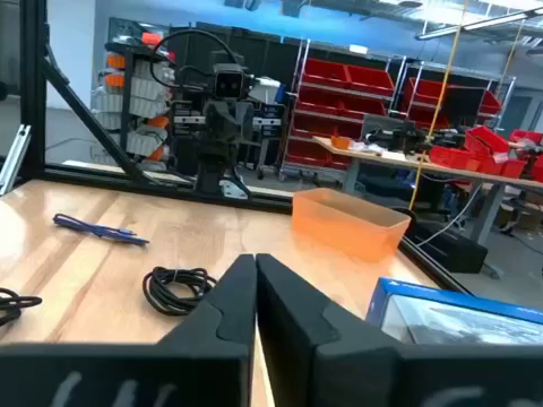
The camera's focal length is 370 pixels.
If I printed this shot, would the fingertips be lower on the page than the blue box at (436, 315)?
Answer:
no
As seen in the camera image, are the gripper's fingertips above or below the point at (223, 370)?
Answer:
above
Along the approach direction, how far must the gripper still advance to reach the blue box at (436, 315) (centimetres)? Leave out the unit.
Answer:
18.9
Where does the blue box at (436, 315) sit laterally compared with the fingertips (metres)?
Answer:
right 0.195
